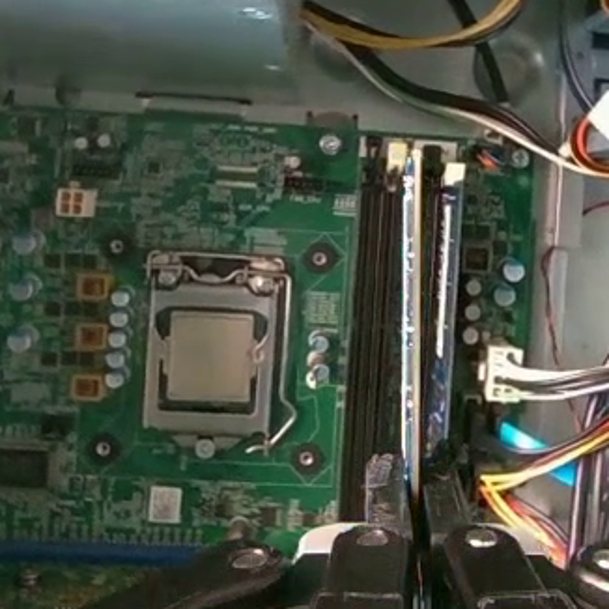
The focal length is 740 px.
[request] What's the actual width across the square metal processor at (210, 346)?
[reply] 3.1 centimetres
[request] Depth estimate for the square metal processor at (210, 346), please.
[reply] 27.0 centimetres
